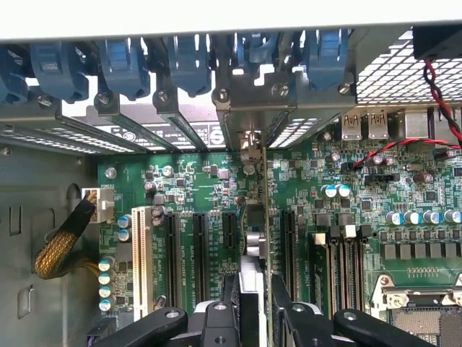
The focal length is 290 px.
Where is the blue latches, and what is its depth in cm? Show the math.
Position in the image: (188, 61)
Edges: (169, 68), (208, 62)
Size in the image = sqrt((208 - 169)**2 + (68 - 62)**2) = 39 px
Actual size ~ 1.2 cm
Distance from the camera = focal length * actual size / size in the image = 290 * 1.2 / 39 = 8.9 cm
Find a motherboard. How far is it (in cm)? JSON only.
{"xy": [404, 217], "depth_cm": 20.0}
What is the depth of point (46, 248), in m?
0.138
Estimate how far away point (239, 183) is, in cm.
20.5
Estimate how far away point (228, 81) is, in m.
0.096
